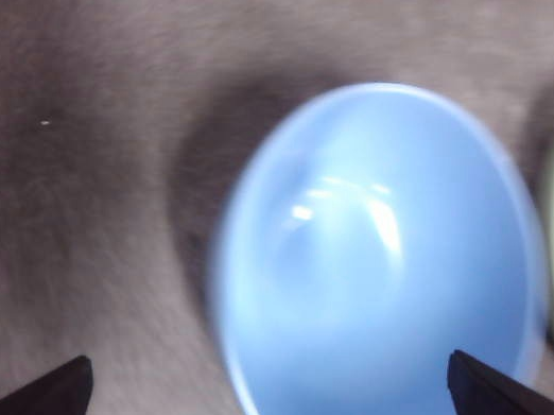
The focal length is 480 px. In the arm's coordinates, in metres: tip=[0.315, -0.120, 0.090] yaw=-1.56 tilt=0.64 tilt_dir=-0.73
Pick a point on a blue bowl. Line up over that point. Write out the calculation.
Blue bowl: at (378, 247)
Spot straight below the gripper: (195, 344)
Offset right in the image ≈ 0.082 m
Offset up in the image ≈ 0.039 m
Image right, in the arm's axes = (cos(yaw), sin(yaw)) = (cos(-1.56), sin(-1.56)) = (0.011, -1.000)
Image up, in the arm's axes = (-sin(yaw), cos(yaw)) = (1.000, 0.011)
Move = offset right × image right + offset up × image up = 0.082 × (0.011, -1.000) + 0.039 × (1.000, 0.011) = (0.040, -0.082) m
Goal = tip + move = (0.315, -0.120) + (0.040, -0.082) = (0.355, -0.202) m
Length of the move = √(0.040² + (-0.082)²) = 0.091 m
Lined up already (within 0.02 m)? 0.091 ≥ 0.02, so no
